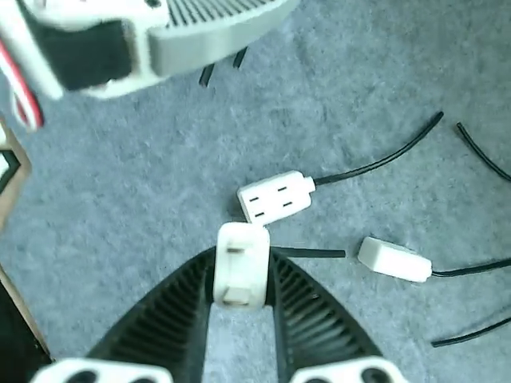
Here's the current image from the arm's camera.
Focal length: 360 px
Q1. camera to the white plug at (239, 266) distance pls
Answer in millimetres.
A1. About 118 mm

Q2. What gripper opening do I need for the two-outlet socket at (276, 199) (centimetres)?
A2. About 3.0 cm

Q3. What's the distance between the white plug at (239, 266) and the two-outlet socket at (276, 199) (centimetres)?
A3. About 13.9 cm

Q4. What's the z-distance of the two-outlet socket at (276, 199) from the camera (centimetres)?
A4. About 25.5 cm

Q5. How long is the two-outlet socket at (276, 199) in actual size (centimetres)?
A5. About 5.9 cm

